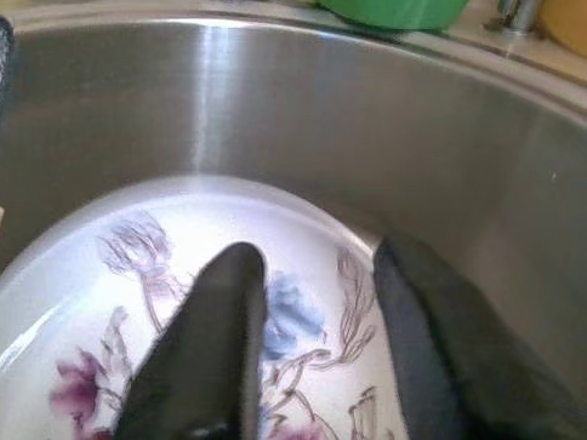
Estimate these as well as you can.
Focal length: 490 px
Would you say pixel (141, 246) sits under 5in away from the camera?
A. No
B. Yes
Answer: A
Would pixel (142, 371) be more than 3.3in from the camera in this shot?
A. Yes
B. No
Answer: B
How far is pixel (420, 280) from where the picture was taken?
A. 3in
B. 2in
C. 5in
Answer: A
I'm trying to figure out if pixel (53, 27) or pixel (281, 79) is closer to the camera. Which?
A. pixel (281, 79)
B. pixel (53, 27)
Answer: B
